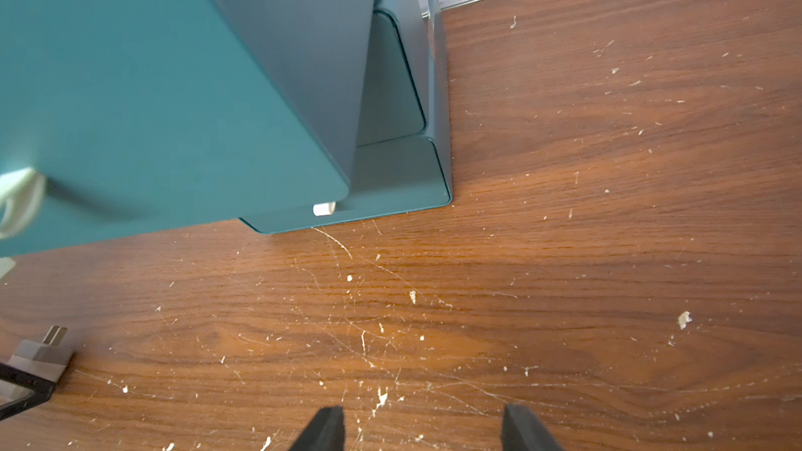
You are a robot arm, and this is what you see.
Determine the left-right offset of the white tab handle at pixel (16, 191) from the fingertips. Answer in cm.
10 cm left
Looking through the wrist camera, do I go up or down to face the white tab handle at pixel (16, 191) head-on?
up
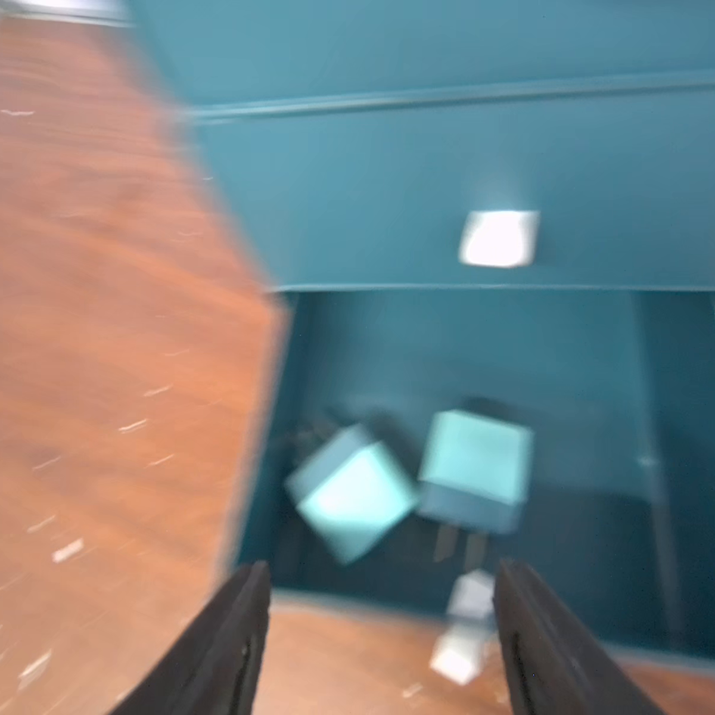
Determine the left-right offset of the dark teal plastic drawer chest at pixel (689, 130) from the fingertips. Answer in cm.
8 cm right
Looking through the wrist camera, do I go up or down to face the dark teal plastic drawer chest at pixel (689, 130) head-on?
up
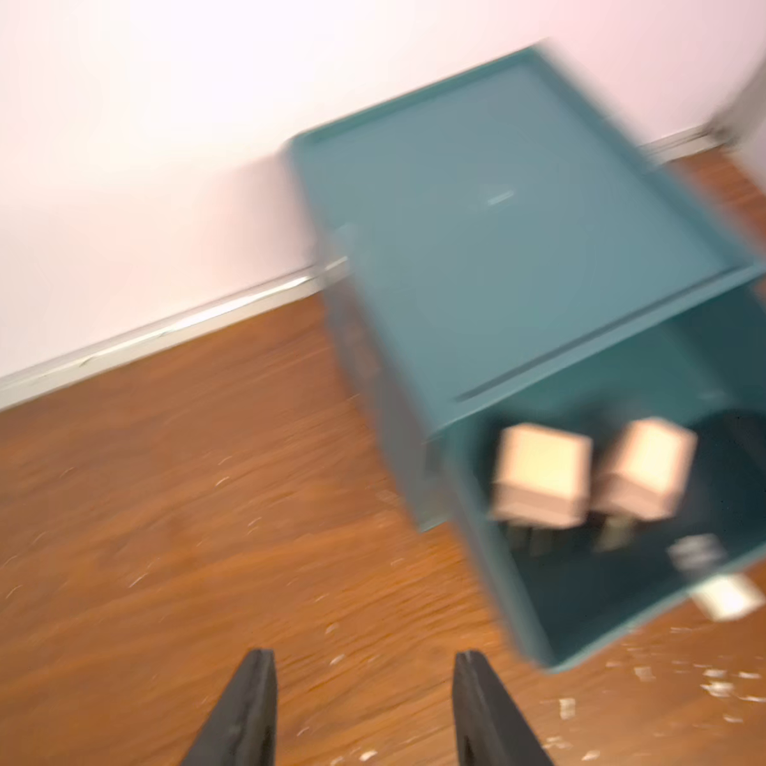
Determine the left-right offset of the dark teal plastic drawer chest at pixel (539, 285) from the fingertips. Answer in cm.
8 cm right
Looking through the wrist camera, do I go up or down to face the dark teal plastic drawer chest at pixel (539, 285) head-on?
up
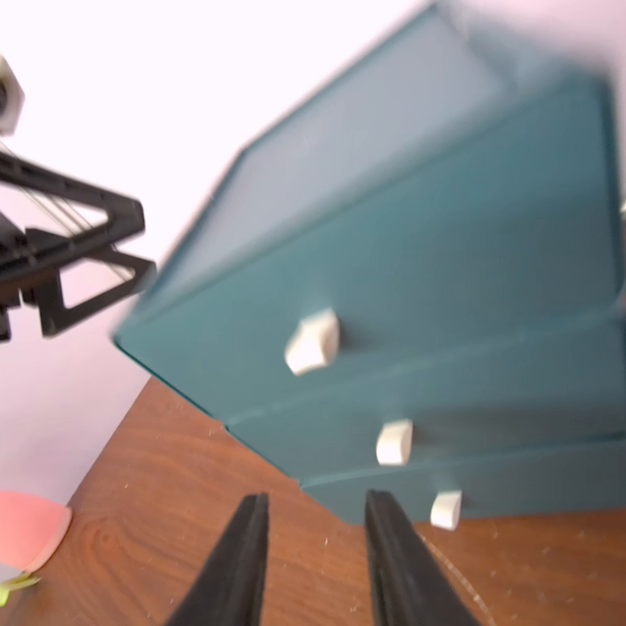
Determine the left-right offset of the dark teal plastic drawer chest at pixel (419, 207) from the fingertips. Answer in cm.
3 cm right
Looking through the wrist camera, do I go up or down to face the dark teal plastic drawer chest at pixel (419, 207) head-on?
up
